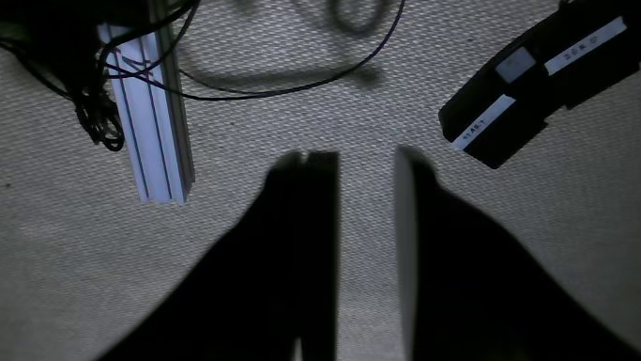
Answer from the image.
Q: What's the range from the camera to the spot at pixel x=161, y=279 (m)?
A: 0.801
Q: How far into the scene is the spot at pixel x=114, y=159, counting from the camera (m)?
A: 0.671
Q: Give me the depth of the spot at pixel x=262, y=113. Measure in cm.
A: 62.8
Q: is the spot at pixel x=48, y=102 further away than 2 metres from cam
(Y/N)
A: N
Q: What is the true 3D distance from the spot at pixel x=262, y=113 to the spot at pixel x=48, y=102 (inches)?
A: 9.7
